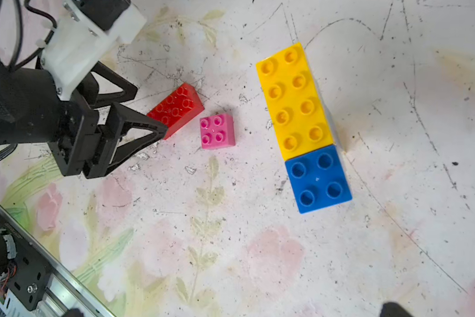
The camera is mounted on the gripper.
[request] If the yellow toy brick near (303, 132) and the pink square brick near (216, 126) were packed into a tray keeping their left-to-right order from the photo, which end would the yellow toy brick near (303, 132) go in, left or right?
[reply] right
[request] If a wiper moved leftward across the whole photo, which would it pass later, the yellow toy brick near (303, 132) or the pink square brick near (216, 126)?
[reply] the pink square brick
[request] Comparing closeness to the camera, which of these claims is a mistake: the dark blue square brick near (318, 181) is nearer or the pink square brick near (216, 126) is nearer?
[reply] the pink square brick is nearer
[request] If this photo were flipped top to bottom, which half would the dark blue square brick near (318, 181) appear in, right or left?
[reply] right
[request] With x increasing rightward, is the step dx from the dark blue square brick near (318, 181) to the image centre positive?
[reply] no
